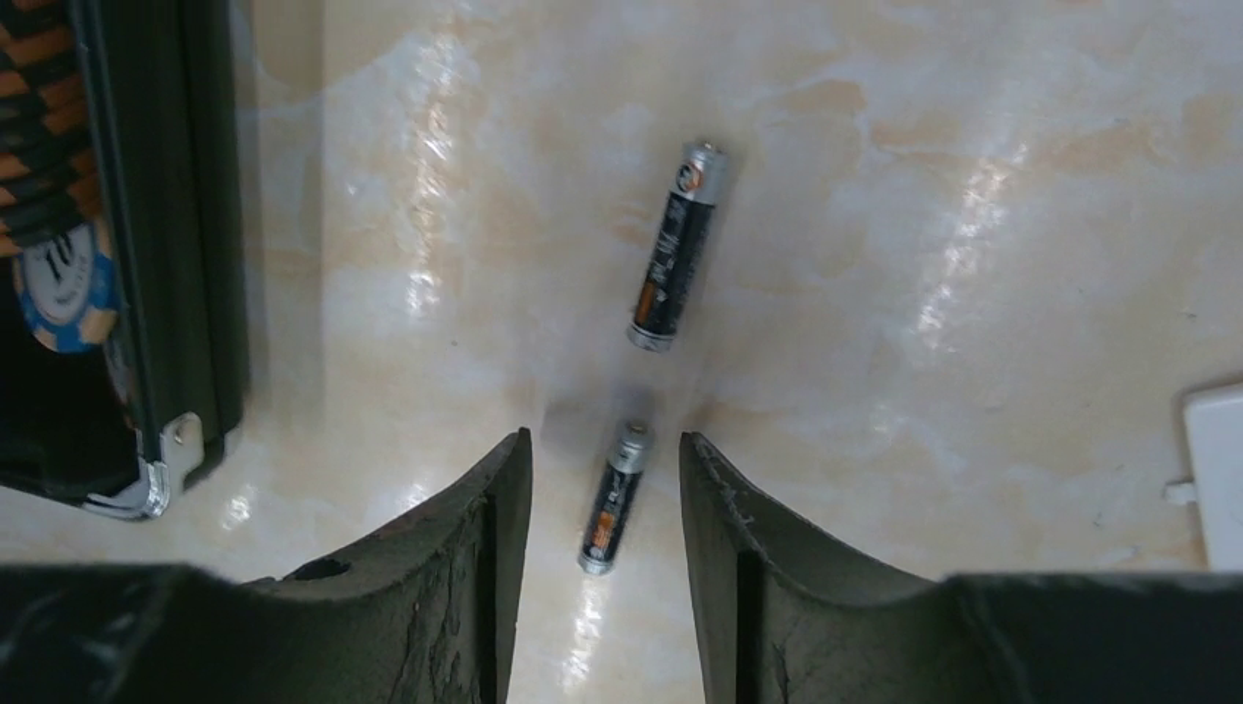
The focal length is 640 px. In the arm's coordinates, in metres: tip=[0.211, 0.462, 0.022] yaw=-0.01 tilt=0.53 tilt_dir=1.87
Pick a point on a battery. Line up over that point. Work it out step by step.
Battery: pixel (701, 172)
Spot straight below the gripper: (609, 431)
Gap right in the picture ≈ 0.019 m
Gap up in the picture ≈ 0.061 m
Picture right, in the arm's axes = (cos(yaw), sin(yaw)) = (cos(-0.01), sin(-0.01)) = (1.000, -0.010)
Picture up, in the arm's axes = (-sin(yaw), cos(yaw)) = (0.010, 1.000)
Move = gap right · picture right + gap up · picture up = 0.019 · (1.000, -0.010) + 0.061 · (0.010, 1.000) = (0.020, 0.061) m
Target = tip + move = (0.211, 0.462) + (0.020, 0.061) = (0.231, 0.523) m
Length of the move = √(0.020² + 0.061²) = 0.064 m
Lined up before the move (within 0.02 m)? 0.064 ≥ 0.02, so no
